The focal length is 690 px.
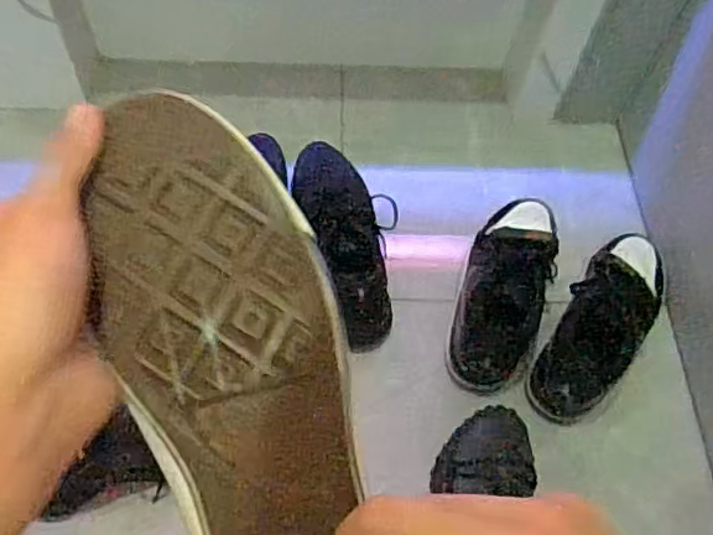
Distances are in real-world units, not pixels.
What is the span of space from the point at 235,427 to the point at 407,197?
2.561 feet

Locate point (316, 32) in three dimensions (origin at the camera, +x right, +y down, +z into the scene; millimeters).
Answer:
(-66, -385, 1129)

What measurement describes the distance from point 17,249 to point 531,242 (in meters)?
0.745

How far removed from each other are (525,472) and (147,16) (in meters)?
0.858

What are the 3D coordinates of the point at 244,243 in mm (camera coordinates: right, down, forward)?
(-48, -10, 292)

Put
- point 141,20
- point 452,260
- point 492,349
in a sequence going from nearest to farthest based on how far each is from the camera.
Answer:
point 492,349 < point 452,260 < point 141,20

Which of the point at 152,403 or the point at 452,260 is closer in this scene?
the point at 152,403

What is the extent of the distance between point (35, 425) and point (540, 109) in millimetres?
971

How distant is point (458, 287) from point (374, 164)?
0.262m

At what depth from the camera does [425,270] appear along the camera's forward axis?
0.945 metres

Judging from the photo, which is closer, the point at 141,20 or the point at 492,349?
the point at 492,349

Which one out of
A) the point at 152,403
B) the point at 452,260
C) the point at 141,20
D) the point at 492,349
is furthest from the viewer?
the point at 141,20

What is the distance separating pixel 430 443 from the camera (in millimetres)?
869

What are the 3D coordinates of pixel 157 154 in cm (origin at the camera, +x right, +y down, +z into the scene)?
(-8.8, -5.0, 30.0)

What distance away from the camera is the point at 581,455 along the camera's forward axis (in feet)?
2.813

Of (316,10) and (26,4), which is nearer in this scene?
(26,4)

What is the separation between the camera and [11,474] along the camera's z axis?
0.233 m

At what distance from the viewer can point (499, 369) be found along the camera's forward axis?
86.0 centimetres

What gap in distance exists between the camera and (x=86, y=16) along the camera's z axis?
3.358 ft

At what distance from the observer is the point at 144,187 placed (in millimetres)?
296

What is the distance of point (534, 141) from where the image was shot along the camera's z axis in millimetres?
1081

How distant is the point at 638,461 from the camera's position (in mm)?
861
